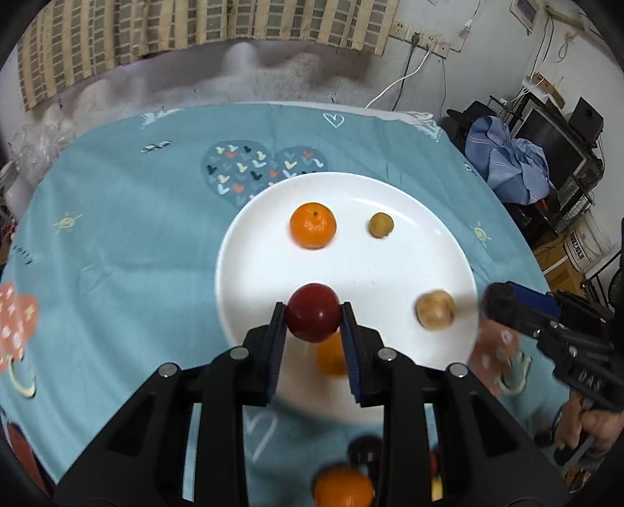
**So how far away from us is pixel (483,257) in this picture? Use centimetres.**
27.3 centimetres

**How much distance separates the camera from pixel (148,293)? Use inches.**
7.2 inches

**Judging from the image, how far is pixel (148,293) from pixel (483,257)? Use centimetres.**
40.4 centimetres

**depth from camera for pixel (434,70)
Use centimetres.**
77.0 centimetres

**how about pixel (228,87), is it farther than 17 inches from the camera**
yep

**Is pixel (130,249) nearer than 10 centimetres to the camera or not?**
nope

